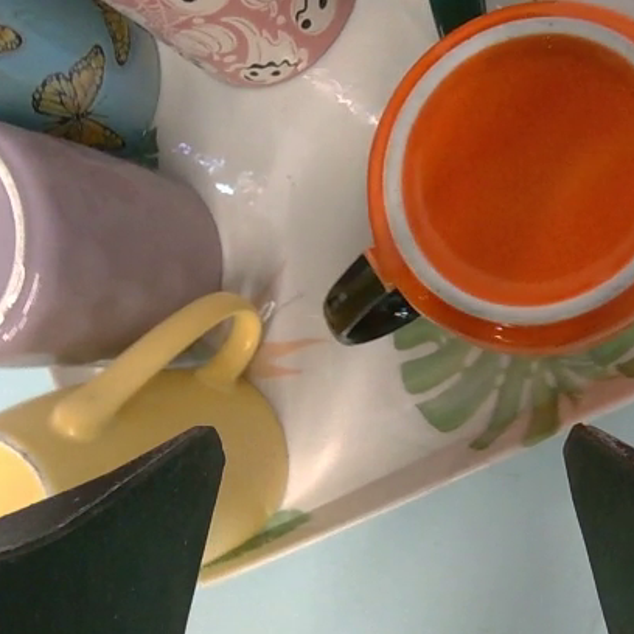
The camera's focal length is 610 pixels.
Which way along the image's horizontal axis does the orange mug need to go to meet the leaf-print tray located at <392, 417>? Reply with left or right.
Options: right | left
left
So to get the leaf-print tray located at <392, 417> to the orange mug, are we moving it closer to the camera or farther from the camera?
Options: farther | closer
closer
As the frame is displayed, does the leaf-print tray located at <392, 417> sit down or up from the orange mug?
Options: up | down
down
